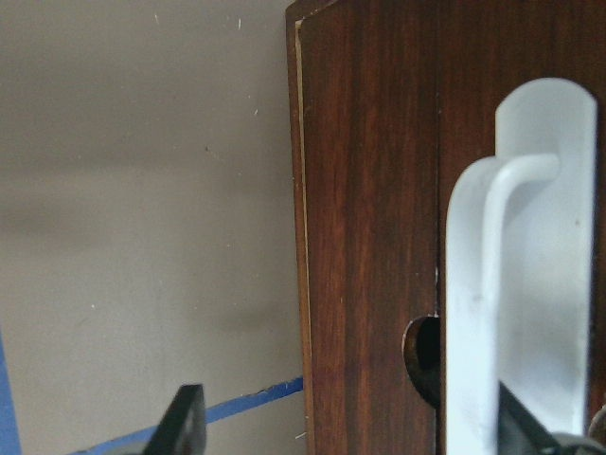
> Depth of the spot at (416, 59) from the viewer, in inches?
about 6.8 inches
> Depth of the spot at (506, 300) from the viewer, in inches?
about 5.6 inches
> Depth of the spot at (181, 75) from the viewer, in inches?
about 8.9 inches
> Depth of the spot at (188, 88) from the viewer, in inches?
about 9.1 inches
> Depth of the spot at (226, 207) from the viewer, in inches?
about 9.8 inches
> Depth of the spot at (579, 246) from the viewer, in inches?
about 5.1 inches
